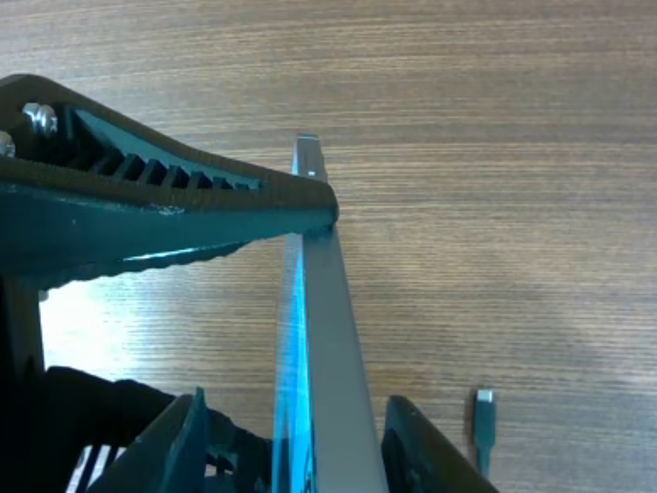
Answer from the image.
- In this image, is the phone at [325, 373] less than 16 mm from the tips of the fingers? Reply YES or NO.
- NO
